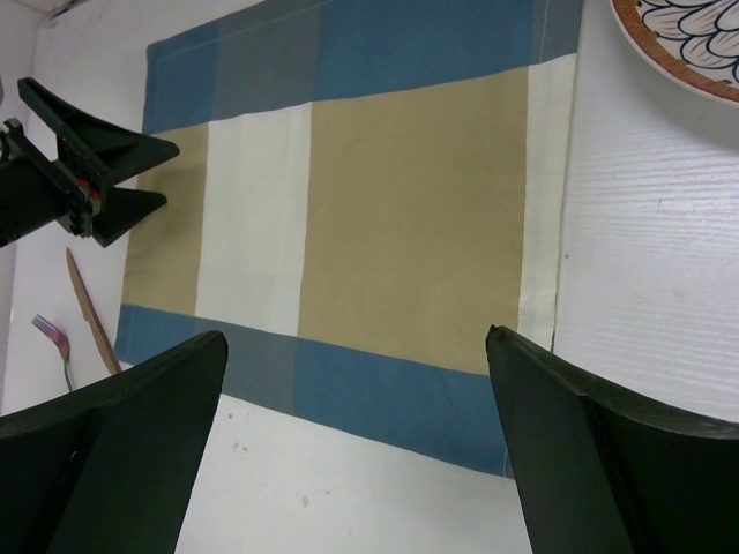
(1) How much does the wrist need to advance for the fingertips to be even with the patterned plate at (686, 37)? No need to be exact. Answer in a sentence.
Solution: I'd say 6 in.
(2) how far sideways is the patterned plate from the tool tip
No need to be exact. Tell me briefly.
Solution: Maybe 7 in to the right.
